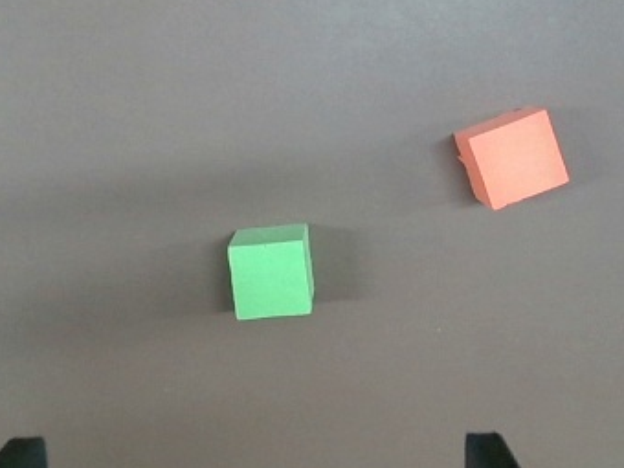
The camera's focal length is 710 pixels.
Is it the case that pixel column 89, row 367 lies farther from the camera than the orange block near column 512, row 158?
(A) Yes
(B) No
Answer: A
How far off is the green cube near column 268, row 272 from whoever took this picture?
(A) 7.0 centimeters
(B) 14.0 centimeters
(C) 55.3 centimeters
(D) 27.8 centimeters
Answer: C
Looking at this photo, what's the depth of pixel column 103, row 397?
(A) 64.2 centimeters
(B) 41.7 centimeters
(C) 17.5 centimeters
(D) 27.0 centimeters
Answer: A
Checking: how far is the green cube near column 268, row 272 from pixel column 355, row 197?
(A) 1.1 centimeters
(B) 4.9 centimeters
(C) 2.4 centimeters
(D) 10.3 centimeters
Answer: D
How far back from the lens is pixel column 79, row 309?
(A) 30.4 centimeters
(B) 62.3 centimeters
Answer: B
Estimate the true distance between the orange block near column 512, row 158 and pixel column 103, row 397.
(A) 94.7 centimeters
(B) 144.4 centimeters
(C) 40.8 centimeters
(D) 62.2 centimeters
Answer: C
Distance from camera to pixel column 164, row 28: does it exceed 20 centimeters?
(A) No
(B) Yes
Answer: B
Would you say pixel column 494, row 109 sits under 100 centimeters away from the camera?
(A) Yes
(B) No
Answer: A
